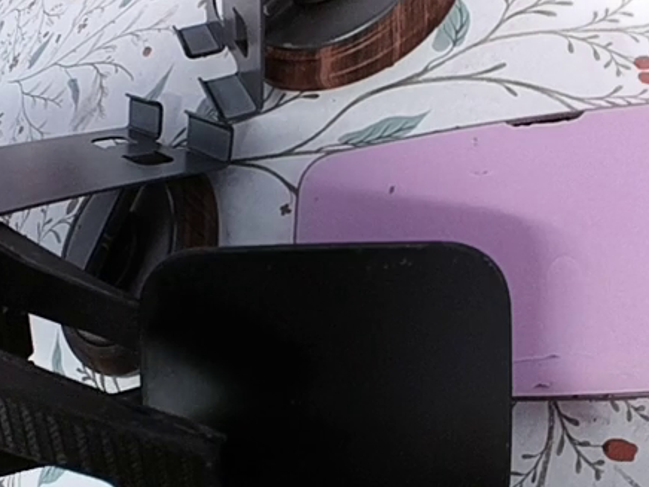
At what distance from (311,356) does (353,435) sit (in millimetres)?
16

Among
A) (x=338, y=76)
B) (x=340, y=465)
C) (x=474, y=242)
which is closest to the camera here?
(x=340, y=465)

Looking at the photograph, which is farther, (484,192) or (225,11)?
(225,11)

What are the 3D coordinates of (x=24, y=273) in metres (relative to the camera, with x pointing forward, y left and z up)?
(0.102, 0.068, -0.006)

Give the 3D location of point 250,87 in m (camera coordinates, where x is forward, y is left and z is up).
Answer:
(0.164, 0.025, 0.053)

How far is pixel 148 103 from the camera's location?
0.635ft

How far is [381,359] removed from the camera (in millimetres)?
90

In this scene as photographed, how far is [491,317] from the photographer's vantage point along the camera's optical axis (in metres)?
0.091

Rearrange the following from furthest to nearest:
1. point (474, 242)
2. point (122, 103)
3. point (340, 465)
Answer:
point (122, 103) → point (474, 242) → point (340, 465)

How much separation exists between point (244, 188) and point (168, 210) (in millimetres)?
28

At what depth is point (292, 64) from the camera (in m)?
0.167

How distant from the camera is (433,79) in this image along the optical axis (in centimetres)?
14.8

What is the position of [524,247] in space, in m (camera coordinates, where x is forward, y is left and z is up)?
(0.114, -0.047, -0.001)

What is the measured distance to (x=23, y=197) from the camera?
0.126m

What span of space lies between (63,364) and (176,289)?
147 mm

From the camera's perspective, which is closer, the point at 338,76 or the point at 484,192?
the point at 484,192

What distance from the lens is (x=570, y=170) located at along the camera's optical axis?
0.113m

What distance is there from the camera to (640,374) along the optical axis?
0.304 ft

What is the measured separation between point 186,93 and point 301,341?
0.497ft

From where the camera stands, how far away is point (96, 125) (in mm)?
238

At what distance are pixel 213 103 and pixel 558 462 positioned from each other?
14.7 cm

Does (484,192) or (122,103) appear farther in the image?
(122,103)
